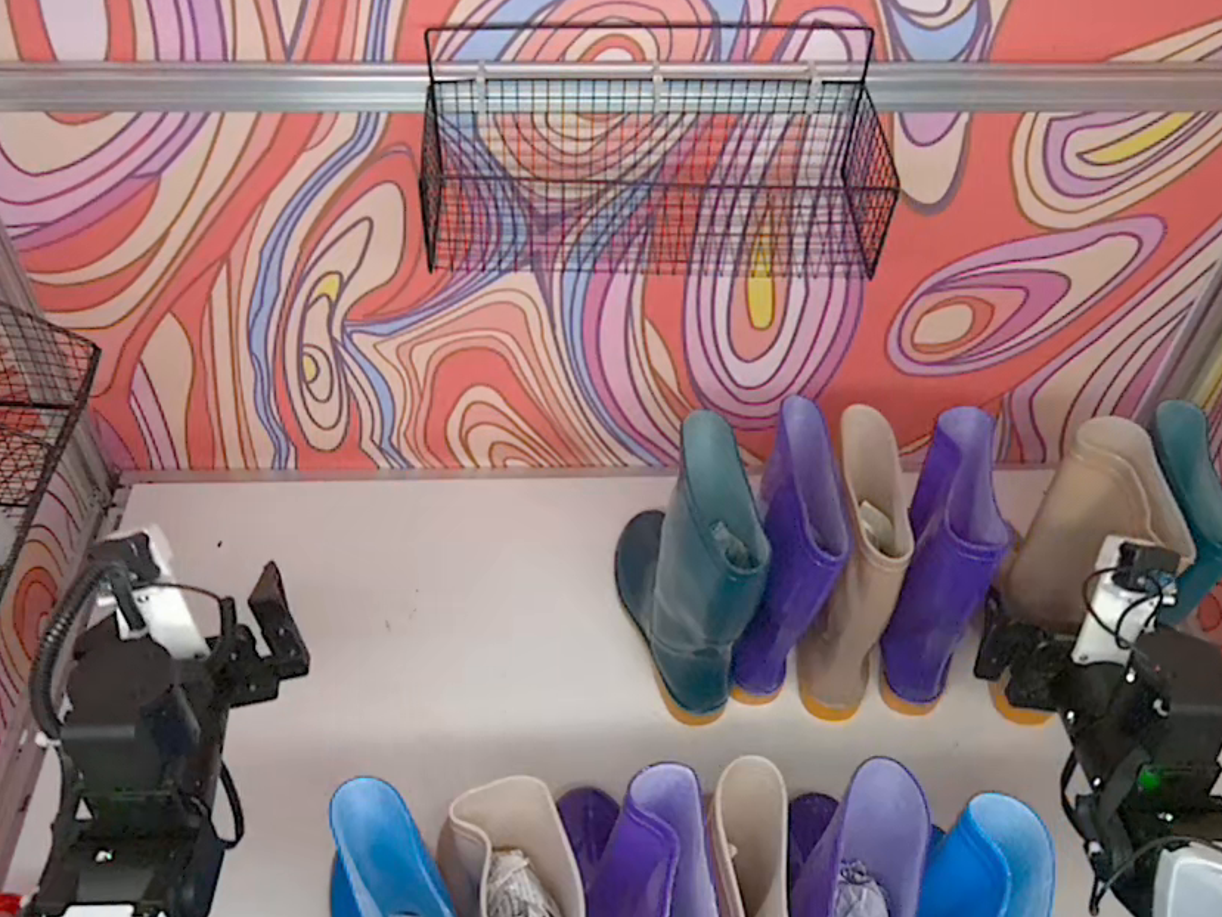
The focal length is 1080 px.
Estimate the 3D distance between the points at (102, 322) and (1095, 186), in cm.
97.3
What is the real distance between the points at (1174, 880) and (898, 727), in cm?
40.6
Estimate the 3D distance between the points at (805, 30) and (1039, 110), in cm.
22.9
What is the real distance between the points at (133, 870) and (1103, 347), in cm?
106.2
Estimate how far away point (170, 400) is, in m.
1.186
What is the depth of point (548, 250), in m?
1.060
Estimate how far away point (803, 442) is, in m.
0.918
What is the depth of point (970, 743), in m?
1.017
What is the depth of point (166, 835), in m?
0.616
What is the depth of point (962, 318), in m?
1.115
